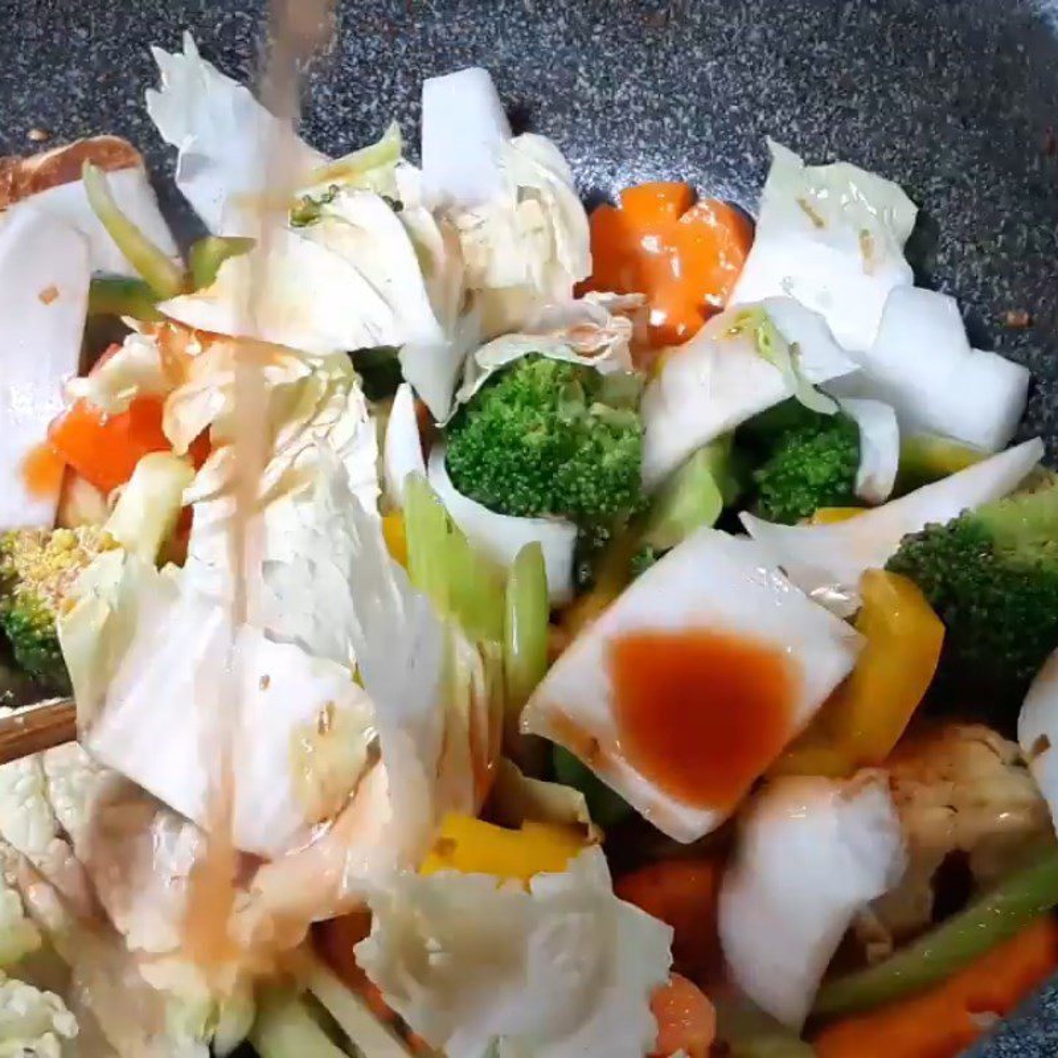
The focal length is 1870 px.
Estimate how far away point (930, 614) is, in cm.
29.7
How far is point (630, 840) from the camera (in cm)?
31.0
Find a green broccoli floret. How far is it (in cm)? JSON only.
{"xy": [550, 442], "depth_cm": 31.2}
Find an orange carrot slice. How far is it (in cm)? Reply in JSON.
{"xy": [669, 255], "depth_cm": 35.9}
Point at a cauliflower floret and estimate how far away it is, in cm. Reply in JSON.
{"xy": [954, 823], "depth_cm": 29.3}
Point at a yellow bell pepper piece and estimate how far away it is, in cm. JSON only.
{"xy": [873, 684], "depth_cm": 29.5}
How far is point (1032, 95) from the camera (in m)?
0.300
